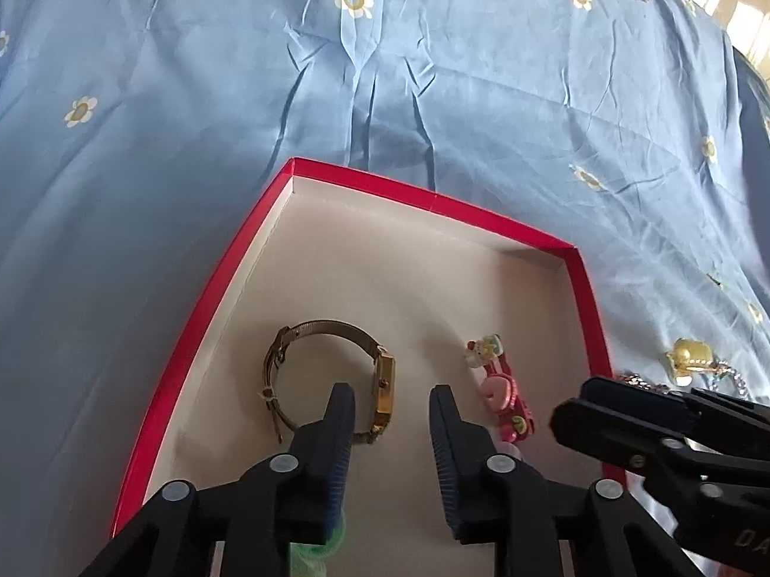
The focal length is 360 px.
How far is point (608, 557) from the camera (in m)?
0.046
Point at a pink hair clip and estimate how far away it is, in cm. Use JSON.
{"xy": [501, 390], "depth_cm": 17.0}
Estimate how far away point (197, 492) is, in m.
0.067
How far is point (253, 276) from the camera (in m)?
0.187
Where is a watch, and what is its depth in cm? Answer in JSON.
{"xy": [383, 382], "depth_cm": 14.8}
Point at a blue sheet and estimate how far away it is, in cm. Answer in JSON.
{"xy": [497, 84], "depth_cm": 36.0}
